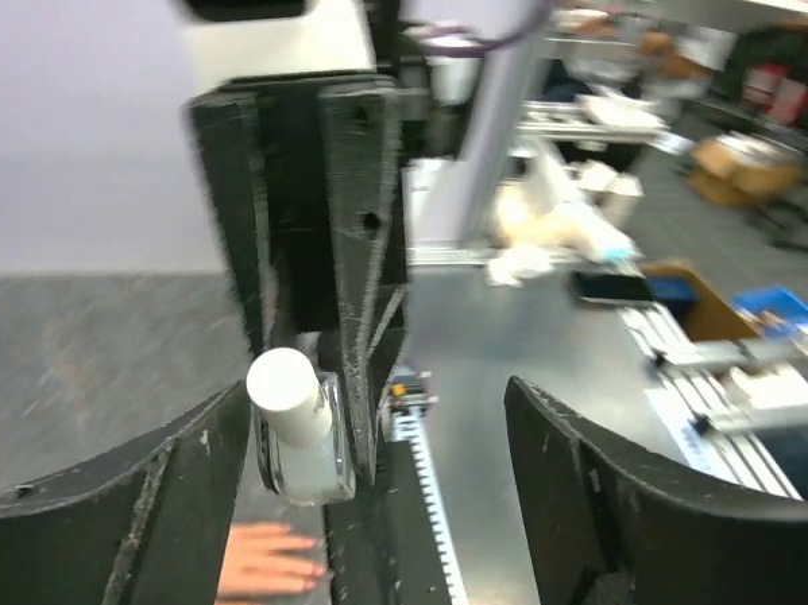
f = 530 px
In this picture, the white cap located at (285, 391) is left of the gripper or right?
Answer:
The answer is left.
